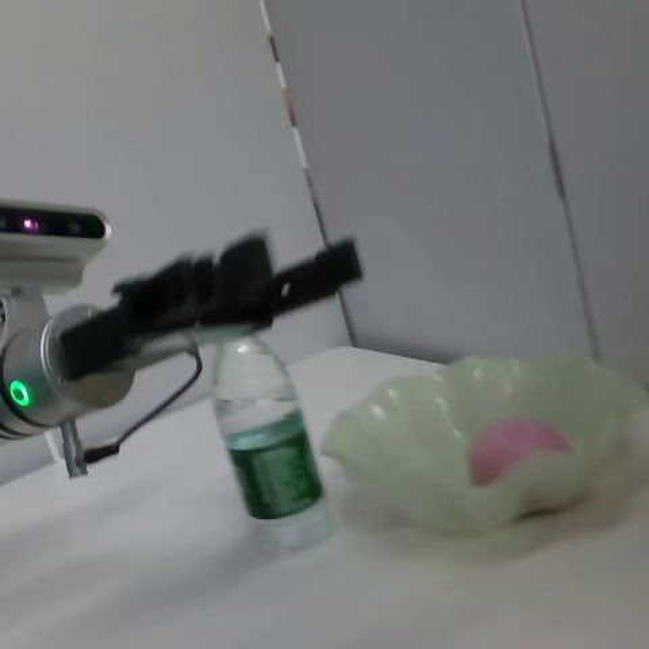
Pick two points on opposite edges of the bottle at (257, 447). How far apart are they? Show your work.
Actual size ≈ 5.6 cm
Edge pixels: (228, 456), (306, 434)
Size in the image = √((306 - 228)² + (456 - 434)²) = 81 px
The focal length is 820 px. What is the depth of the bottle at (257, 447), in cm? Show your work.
Depth = focal length × actual size / size in the image = 820 × 5.6 / 81 = 56.7 cm
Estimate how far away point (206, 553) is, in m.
0.607
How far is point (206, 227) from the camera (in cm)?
97.0
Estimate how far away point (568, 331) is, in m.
0.700
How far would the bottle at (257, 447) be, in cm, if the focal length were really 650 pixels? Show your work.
Depth = focal length × actual size / size in the image = 650 × 5.6 / 81 = 44.9 cm
